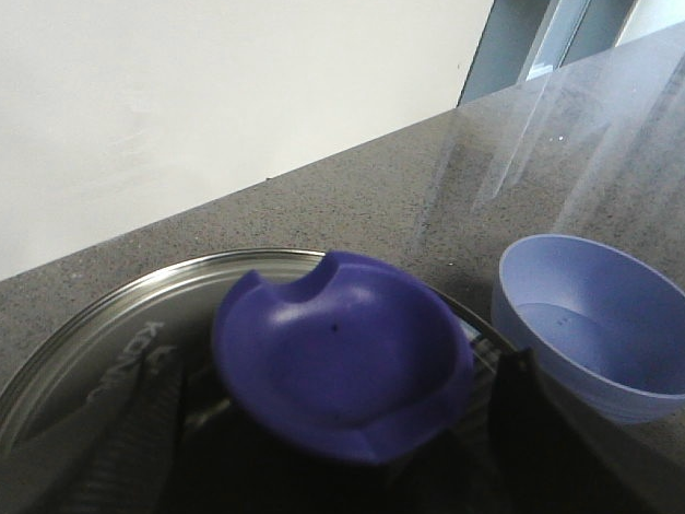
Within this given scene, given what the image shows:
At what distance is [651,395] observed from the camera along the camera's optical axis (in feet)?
1.00

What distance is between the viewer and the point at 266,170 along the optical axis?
51.2 cm

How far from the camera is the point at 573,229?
1.845ft

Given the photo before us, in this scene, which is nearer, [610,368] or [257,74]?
[610,368]

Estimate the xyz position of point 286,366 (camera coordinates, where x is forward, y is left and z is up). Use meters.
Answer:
(0.122, 0.012, -0.025)

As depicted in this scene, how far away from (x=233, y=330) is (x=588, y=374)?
256 millimetres

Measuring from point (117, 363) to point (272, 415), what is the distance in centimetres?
7.7

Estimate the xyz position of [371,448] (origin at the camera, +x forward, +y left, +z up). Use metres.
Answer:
(0.108, -0.006, -0.038)

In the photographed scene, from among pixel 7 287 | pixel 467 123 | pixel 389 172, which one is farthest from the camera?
pixel 467 123

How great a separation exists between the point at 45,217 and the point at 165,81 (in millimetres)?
120

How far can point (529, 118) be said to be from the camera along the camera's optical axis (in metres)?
0.77

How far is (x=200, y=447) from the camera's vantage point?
0.499 ft

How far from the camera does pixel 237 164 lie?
0.47m

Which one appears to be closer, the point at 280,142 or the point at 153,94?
the point at 153,94

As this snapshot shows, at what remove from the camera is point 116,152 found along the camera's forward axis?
0.37 metres

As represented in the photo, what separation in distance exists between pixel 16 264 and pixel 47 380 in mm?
248

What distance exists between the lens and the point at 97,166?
0.37 m

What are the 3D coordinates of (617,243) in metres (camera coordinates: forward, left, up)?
(0.560, -0.284, 0.014)

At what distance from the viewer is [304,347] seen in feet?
0.42

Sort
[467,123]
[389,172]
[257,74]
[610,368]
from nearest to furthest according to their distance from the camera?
[610,368]
[257,74]
[389,172]
[467,123]

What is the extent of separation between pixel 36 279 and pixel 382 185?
1.044 feet
